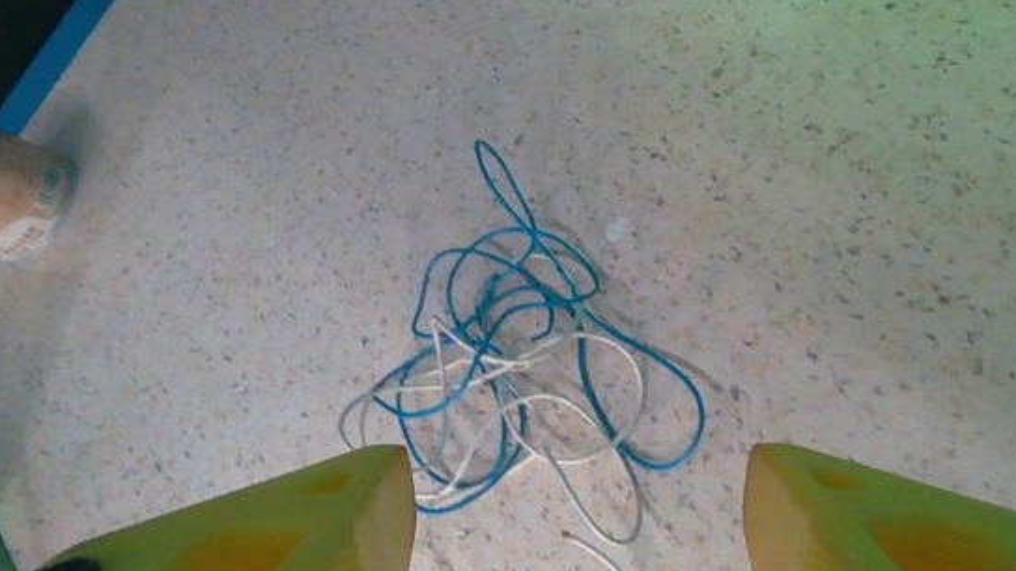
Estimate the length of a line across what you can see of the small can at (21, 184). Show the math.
Real size ≈ 6.9 cm
Opposite edges: (21, 140), (21, 256)
Size in pixels = 256 - 140 = 116 px
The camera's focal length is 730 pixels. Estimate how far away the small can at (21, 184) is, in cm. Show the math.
Distance = focal length × real size / size in pixels = 730 × 6.9 / 116 = 43.4 cm
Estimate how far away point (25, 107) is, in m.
0.543
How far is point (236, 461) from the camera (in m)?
0.310
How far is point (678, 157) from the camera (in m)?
0.268
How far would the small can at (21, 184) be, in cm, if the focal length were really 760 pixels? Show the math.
Distance = focal length × real size / size in pixels = 760 × 6.9 / 116 = 45.2 cm
